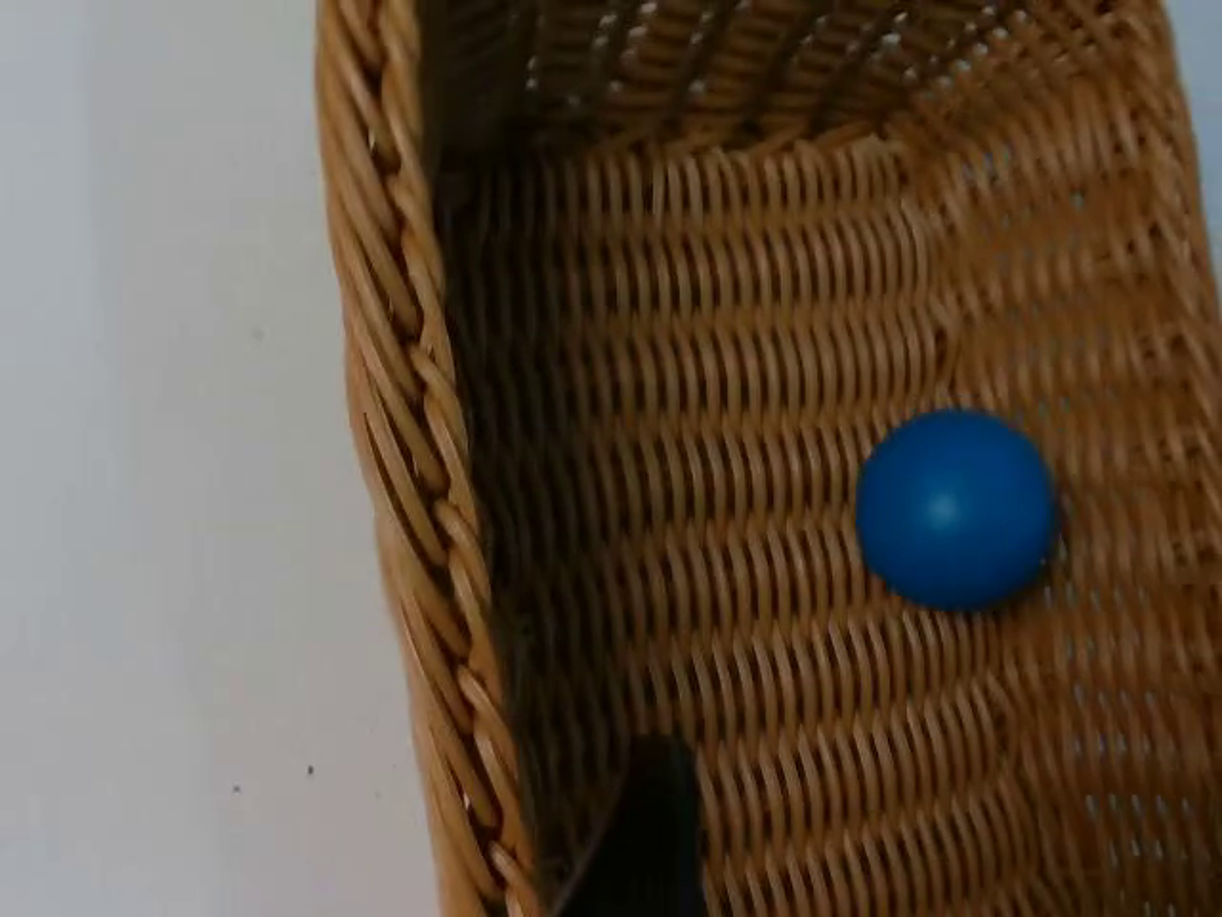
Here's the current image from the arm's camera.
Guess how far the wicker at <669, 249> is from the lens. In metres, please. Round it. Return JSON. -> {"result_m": 0.27}
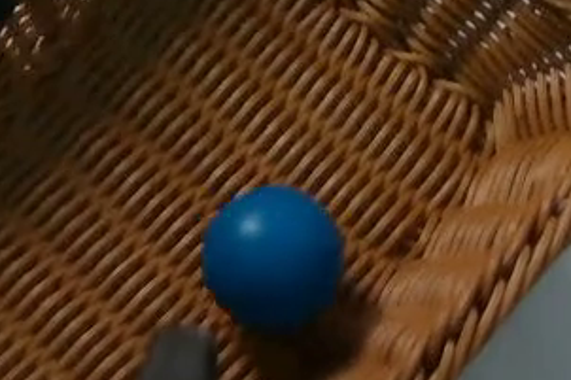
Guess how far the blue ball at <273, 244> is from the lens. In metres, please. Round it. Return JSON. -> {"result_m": 0.34}
